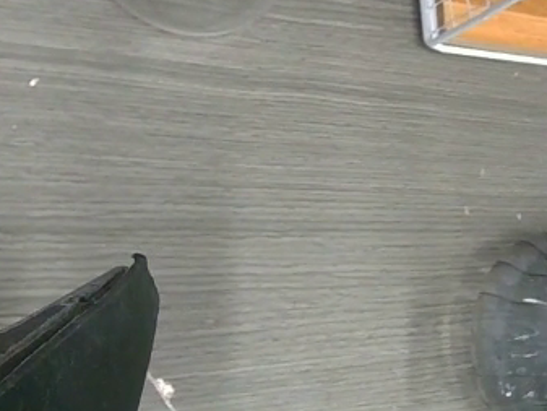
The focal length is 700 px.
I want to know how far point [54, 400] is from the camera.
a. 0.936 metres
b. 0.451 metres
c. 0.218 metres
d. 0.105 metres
d
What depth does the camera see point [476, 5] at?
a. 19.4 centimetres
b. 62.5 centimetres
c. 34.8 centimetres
c
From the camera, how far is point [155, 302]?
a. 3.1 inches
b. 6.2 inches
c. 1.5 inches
b
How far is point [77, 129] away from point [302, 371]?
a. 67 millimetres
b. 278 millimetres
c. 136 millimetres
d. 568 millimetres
c
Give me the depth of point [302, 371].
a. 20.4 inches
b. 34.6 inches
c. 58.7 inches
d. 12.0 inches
d
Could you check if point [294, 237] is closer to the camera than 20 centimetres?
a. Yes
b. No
b
